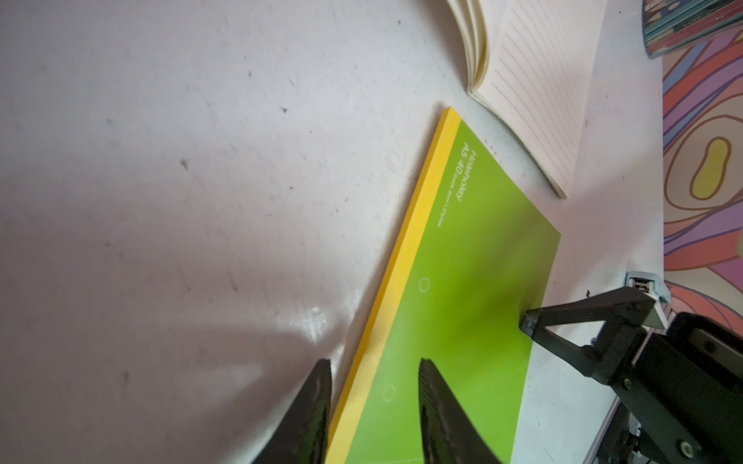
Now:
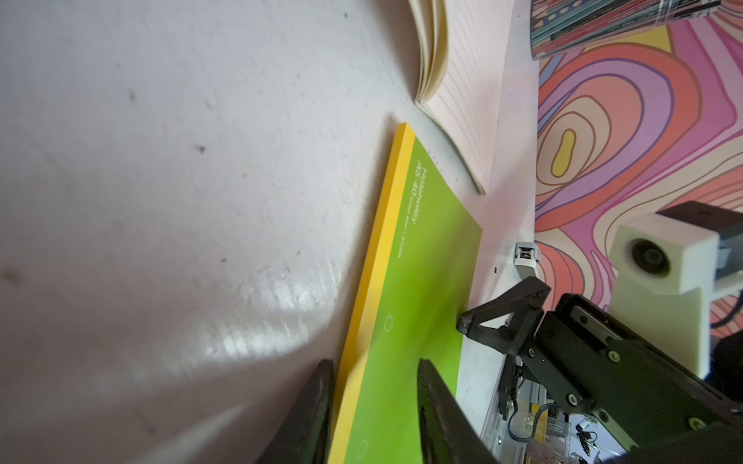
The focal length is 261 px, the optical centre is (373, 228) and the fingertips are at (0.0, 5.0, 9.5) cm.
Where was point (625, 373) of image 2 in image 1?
out of view
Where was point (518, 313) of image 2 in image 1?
[607, 328]
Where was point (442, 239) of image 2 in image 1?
[498, 228]
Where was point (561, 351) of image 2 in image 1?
[673, 385]
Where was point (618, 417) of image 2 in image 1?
out of view
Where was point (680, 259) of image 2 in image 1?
out of view
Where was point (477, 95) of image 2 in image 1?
[544, 82]
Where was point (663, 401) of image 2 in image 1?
out of view
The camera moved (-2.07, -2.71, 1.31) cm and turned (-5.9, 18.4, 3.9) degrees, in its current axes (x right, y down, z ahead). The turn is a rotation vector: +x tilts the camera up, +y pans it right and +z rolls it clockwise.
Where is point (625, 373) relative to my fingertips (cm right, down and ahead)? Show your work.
Same point in image 1: out of view, so can't triangulate
Depth: about 16.1 cm
Right of the camera: about 15.6 cm
Down from the camera: about 8.4 cm
Offset = (right, down, depth) - fingertips = (15.6, 8.4, 16.1) - (0.0, 5.0, 9.5) = (15.6, 3.4, 6.6) cm
Between the fingers? no
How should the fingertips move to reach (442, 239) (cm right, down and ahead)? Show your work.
Same point in image 1: (498, 228)
Lens distortion: small
Without the rotation = (498, 228) rotated by (5.9, -18.4, -3.9) degrees = (405, 197)
Shift in y = 197 - 239 = -42 px
Pixels from centre = 197 - 228 = -31 px
Depth = (focal length * move down - pixels from centre * move ahead) / shift = (261 * (-2.71) - (-31) * 1.31) / (-42) = (-707.31 - (-40.61)) / (-42) = -666.7 / (-42) = 15.9 cm
Right of the camera = (x - centre x) * depth / focal length = (442 - 373) * 15.9 / 261 = 4.2 cm
Down from the camera = (y - centre y) * depth / focal length = (239 - 228) * 15.9 / 261 = 0.7 cm
Offset = (right, down, depth) - fingertips = (4.2, 0.7, 15.9) - (0.0, 5.0, 9.5) = (4.2, -4.3, 6.4) cm
Between the fingers? no
